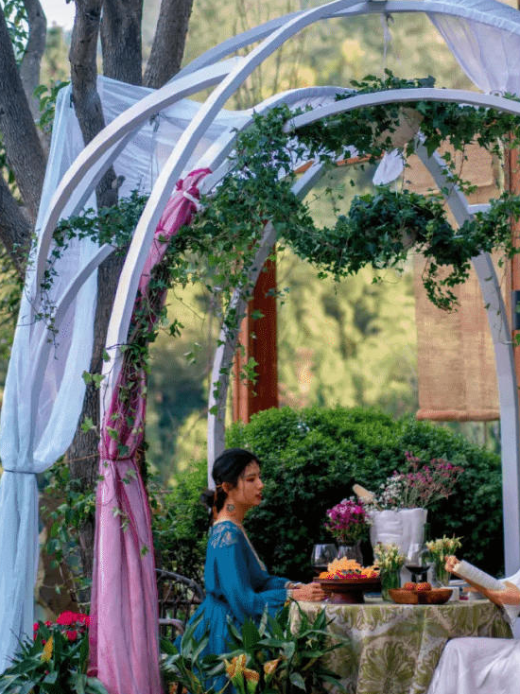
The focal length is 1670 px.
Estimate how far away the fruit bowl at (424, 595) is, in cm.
734.4
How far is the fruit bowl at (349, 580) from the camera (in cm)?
754.9
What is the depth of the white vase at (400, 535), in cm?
790.6
